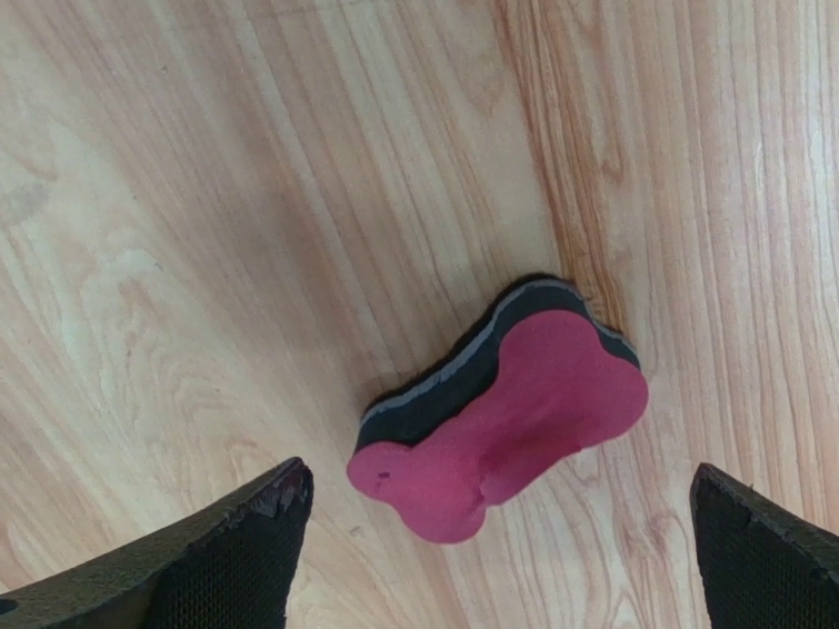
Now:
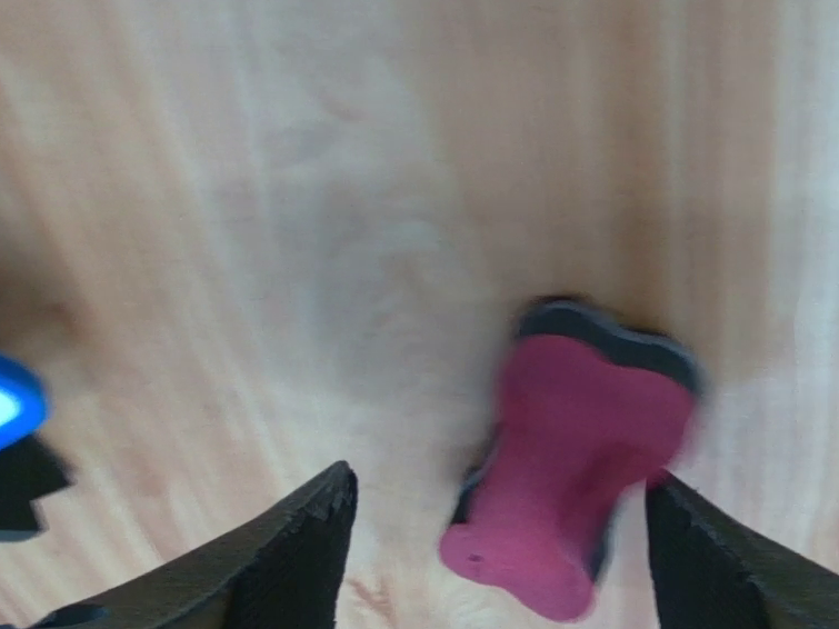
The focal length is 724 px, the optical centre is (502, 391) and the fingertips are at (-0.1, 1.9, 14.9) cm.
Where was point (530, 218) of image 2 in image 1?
[215, 230]
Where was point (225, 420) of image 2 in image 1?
[37, 455]
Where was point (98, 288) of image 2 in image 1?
out of view
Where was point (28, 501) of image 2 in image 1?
out of view
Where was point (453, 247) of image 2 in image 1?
[166, 265]
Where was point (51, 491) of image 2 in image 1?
out of view
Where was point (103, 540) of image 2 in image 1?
out of view
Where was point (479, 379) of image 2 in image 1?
[226, 373]
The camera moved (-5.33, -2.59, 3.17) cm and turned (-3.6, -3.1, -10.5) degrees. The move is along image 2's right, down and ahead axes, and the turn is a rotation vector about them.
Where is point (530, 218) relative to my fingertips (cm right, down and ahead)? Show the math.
Same point in image 1: (215, 230)
Lens distortion: small
Corrected for the turn = (215, 230) rotated by (3.6, 3.1, 10.5) degrees = (292, 139)
Shift in x = 292 - 530 = -238 px
Pixels from centre = 292 - 502 = -210 px
Depth = (focal length * move right - pixels from centre * move ahead) / shift = (724 * (-5.33) - (-210) * 3.17) / (-238) = (-3858.92 - (-665.7)) / (-238) = -3193.22 / (-238) = 13.4 cm
Right of the camera = (x - centre x) * depth / focal length = (530 - 502) * 13.4 / 724 = 0.5 cm
Down from the camera = (y - centre y) * depth / focal length = (218 - 391) * 13.4 / 724 = -3.2 cm
From the fingertips = (right, down, depth) - fingertips = (0.5, -3.2, 13.4) - (-0.1, 1.9, 14.9) = (0.6, -5.1, -1.5) cm
Between the fingers? no
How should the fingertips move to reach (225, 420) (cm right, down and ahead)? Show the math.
Same point in image 1: (37, 455)
Lens distortion: small
Corrected for the turn = (37, 455) rotated by (3.6, 3.1, 10.5) degrees = (91, 329)
Shift in x = 91 - 225 = -134 px
Pixels from centre = 91 - 502 = -411 px
Depth = (focal length * move right - pixels from centre * move ahead) / shift = (724 * (-5.33) - (-411) * 3.17) / (-134) = (-3858.92 - (-1302.87)) / (-134) = -2556.05 / (-134) = 19.1 cm
Right of the camera = (x - centre x) * depth / focal length = (225 - 502) * 19.1 / 724 = -7.3 cm
Down from the camera = (y - centre y) * depth / focal length = (420 - 391) * 19.1 / 724 = 0.8 cm
From the fingertips = (right, down, depth) - fingertips = (-7.3, 0.8, 19.1) - (-0.1, 1.9, 14.9) = (-7.2, -1.1, 4.2) cm
Between the fingers? no
